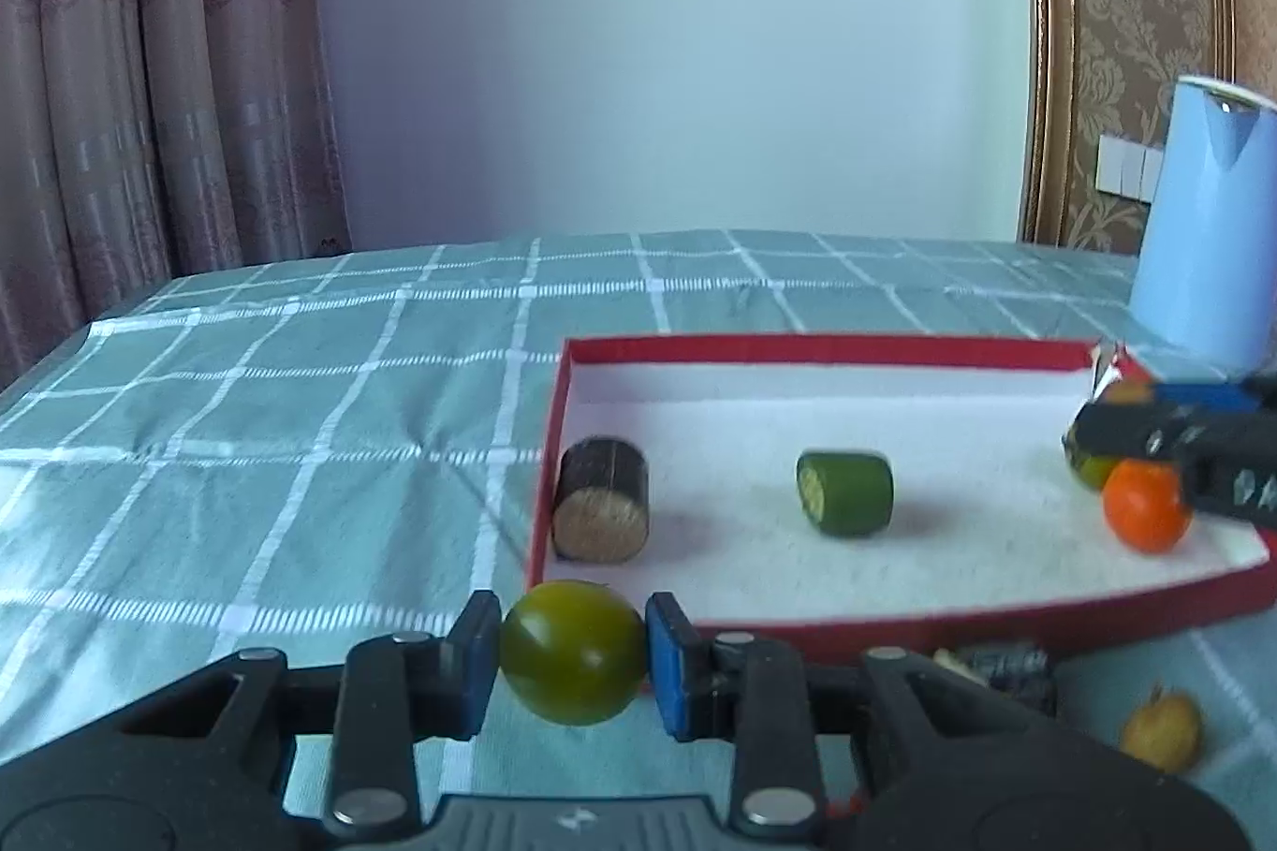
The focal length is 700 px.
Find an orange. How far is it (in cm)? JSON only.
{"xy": [1149, 518], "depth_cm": 21.0}
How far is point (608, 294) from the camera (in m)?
0.487
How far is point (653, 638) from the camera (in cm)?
13.2
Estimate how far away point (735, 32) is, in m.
0.955
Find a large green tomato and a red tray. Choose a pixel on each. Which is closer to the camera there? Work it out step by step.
Large green tomato: at (572, 640), depth ≈ 13.6 cm
Red tray: at (993, 544), depth ≈ 23.8 cm
Comparison: 13.6 < 23.8
Closer: large green tomato
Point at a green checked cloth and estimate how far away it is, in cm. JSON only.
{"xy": [296, 459], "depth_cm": 31.4}
